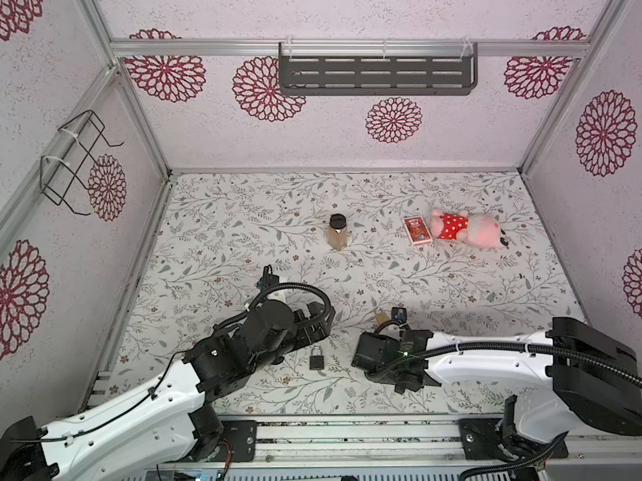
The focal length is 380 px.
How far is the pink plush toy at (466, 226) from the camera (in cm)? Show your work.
Real span ≈ 18.7 cm
Edges: (430, 220), (501, 233)
Apparent span = √((501 - 430)² + (233 - 220)²) = 72 px
Depth = focal length · real span / apparent span = 380 · 18.7 / 72 = 98.7 cm
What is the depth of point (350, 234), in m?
1.074
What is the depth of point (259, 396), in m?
0.809
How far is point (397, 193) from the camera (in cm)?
118.0
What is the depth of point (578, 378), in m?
0.425
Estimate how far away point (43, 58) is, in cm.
75.0
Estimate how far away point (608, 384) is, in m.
0.433
